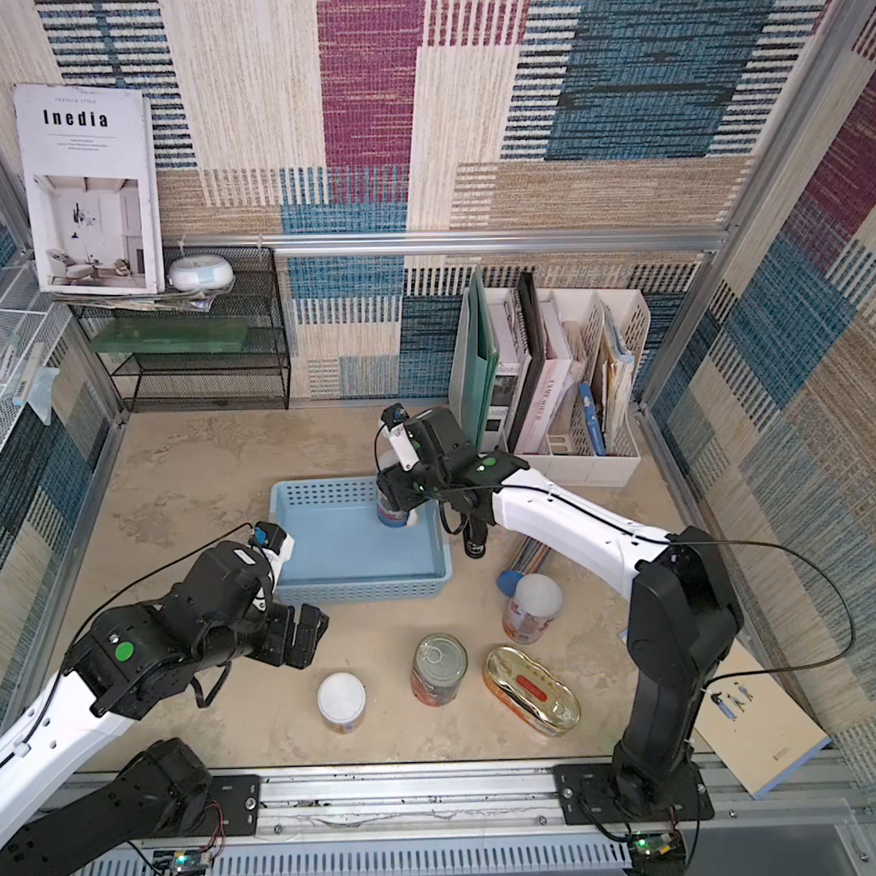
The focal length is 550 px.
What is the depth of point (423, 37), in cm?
74.0
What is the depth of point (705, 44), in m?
0.76
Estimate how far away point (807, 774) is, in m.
0.78
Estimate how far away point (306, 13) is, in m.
0.71
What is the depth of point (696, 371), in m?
1.10
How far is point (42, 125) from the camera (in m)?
0.76
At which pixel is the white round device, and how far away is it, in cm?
(195, 271), 87.0 cm
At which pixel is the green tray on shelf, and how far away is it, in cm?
(197, 335), 103.6 cm
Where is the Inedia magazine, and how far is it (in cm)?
(93, 177), 78.3 cm
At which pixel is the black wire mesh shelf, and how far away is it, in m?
(255, 377), 1.214 m
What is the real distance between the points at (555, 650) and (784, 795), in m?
0.34
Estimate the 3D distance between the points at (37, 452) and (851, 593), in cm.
127.7
